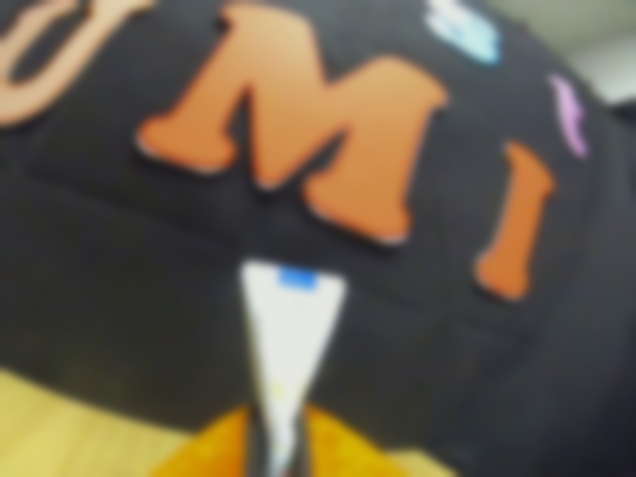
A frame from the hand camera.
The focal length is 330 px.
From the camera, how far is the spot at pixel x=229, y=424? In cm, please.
I'd say 10.1 centimeters.

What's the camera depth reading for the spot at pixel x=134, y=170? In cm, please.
I'd estimate 34.7 centimeters.

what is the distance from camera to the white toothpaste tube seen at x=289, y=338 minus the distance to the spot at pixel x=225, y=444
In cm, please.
Roughly 3.7 centimeters.

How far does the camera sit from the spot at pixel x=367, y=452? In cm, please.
The spot at pixel x=367, y=452 sits about 8.3 centimeters away.

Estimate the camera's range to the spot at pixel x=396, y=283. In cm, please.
I'd say 46.9 centimeters.

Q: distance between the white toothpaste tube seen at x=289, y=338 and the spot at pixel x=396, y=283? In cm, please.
Straight line: 37.2 centimeters.

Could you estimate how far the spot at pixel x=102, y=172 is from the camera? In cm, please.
33.3 centimeters or so.

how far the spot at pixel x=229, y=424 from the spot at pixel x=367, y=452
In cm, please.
approx 5.3 centimeters

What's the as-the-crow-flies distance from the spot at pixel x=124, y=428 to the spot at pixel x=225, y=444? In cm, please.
Just about 43.2 centimeters.

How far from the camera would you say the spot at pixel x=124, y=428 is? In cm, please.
Maybe 34.1 centimeters.

